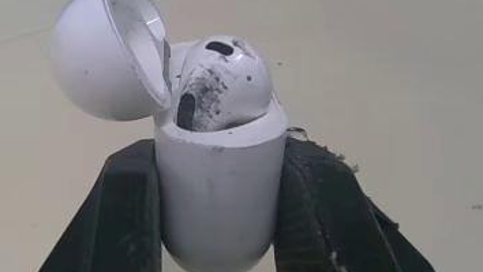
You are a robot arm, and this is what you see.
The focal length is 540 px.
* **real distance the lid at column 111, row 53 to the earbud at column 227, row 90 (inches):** 0.7
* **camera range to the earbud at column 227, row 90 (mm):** 75
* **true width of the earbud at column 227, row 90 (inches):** 0.5
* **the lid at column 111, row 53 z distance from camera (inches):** 2.8
